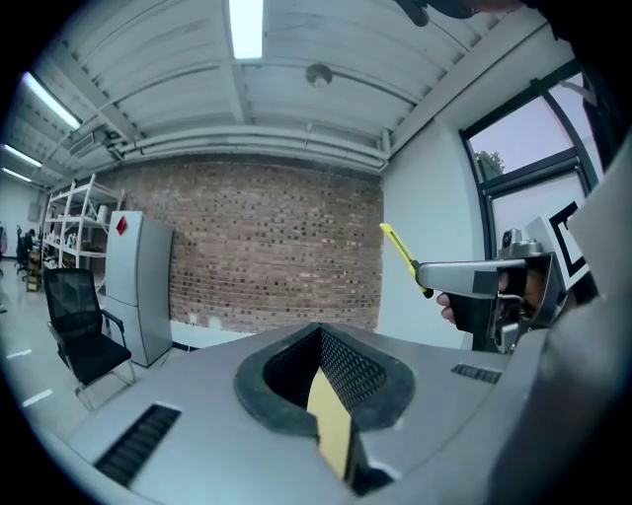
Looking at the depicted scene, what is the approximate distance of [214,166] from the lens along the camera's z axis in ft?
4.759

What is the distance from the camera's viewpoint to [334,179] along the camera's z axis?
1.736 metres

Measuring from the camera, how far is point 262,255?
1.515m

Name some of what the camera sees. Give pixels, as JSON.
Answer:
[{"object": "knife", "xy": [401, 251]}]

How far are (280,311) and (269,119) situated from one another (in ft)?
7.205

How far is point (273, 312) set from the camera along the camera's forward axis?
4.904 feet

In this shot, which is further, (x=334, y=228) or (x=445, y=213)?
(x=334, y=228)

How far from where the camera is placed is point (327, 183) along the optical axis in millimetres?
1713

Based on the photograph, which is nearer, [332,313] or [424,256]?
[424,256]

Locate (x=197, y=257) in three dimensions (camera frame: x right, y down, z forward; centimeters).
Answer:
(-128.6, 8.7, 136.7)

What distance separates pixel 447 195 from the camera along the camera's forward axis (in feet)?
3.020

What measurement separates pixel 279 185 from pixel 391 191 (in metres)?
1.349

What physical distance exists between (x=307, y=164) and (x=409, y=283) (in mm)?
1763

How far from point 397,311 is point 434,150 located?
1.642m

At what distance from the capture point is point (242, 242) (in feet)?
4.861

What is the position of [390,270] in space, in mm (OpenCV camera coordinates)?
(862, 244, 1634)

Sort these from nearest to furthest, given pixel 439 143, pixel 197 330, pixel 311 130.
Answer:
1. pixel 439 143
2. pixel 197 330
3. pixel 311 130

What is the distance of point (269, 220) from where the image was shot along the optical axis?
61.11 inches
